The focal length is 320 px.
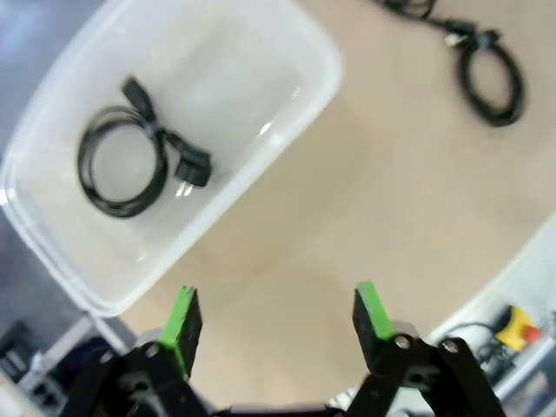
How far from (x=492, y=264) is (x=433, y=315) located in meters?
0.12

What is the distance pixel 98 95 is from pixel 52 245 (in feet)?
0.57

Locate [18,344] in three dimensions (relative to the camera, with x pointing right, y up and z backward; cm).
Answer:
(-167.9, -84.4, -142.3)

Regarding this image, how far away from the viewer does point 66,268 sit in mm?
273

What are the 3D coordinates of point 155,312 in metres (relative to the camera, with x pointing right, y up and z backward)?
(-0.167, -0.134, -0.398)

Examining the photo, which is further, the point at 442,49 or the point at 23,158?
the point at 442,49

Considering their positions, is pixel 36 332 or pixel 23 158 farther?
pixel 36 332

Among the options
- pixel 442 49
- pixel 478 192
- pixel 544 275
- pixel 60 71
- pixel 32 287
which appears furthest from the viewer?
pixel 32 287

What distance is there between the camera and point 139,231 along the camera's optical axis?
1.183ft

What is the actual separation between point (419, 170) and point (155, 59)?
0.34 meters

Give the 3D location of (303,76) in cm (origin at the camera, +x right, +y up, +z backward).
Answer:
(3.0, 15.4, -32.8)

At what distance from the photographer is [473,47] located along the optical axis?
0.31 meters

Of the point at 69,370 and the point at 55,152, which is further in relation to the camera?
the point at 69,370

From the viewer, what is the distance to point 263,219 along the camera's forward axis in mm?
372

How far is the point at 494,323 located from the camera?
1.863ft

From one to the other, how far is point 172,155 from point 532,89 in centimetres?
51.3

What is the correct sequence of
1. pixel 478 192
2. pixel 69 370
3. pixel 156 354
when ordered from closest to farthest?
1. pixel 156 354
2. pixel 478 192
3. pixel 69 370

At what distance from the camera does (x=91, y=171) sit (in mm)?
339

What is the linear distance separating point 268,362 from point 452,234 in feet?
1.01

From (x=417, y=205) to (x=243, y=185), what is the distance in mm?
232

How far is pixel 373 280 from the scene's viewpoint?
38.7 centimetres

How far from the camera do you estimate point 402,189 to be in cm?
36.3

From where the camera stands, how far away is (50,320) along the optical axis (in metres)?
1.39
